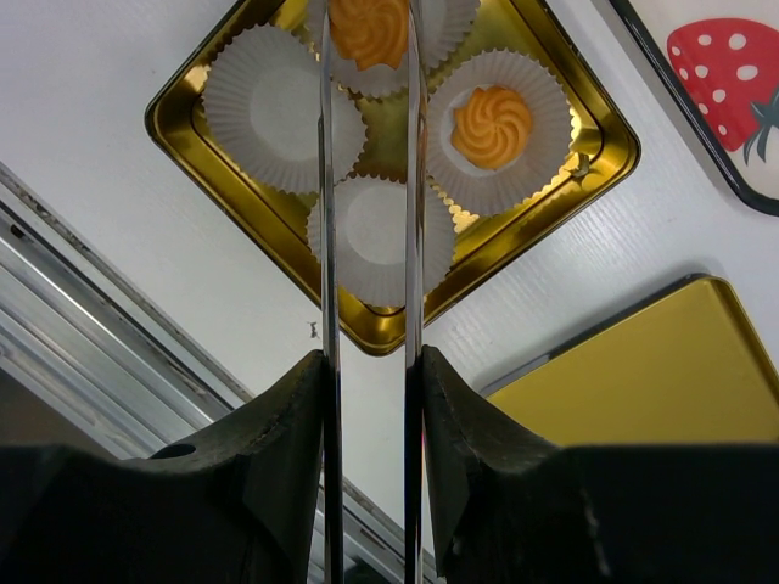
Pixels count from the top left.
the orange cookie at (493, 124) distance from viewpoint: 0.245 metres
forward reach from fingertips to the gold tin at (517, 24): 0.176 metres
TCP lateral offset to the gold tin at (517, 24): Right 0.069 metres
sideways alignment to the strawberry-printed tray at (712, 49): Right 0.166 metres
hand lateral shift for the orange cookie at (493, 124): Right 0.058 metres
